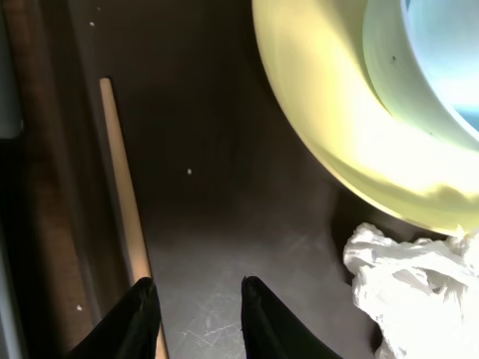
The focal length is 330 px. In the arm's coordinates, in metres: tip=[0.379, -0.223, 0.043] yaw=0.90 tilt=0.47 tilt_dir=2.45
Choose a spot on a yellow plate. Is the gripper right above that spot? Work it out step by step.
Yellow plate: at (439, 184)
Spot straight below the gripper: (191, 258)
Offset right in the picture ~ 0.102 m
Offset up in the picture ~ 0.032 m
Picture right, in the arm's axes = (cos(yaw), sin(yaw)) = (cos(0.90), sin(0.90)) = (0.622, 0.783)
Picture up, in the arm's axes = (-sin(yaw), cos(yaw)) = (-0.783, 0.622)
Move = offset right * picture right + offset up * picture up = 0.102 * (0.622, 0.783) + 0.032 * (-0.783, 0.622) = (0.038, 0.100) m
New position = tip + move = (0.379, -0.223) + (0.038, 0.100) = (0.417, -0.123) m
Length of the move = sqrt(0.038**2 + 0.100**2) = 0.107 m
Lined up (within 0.02 m)? 0.107 >= 0.02, so no
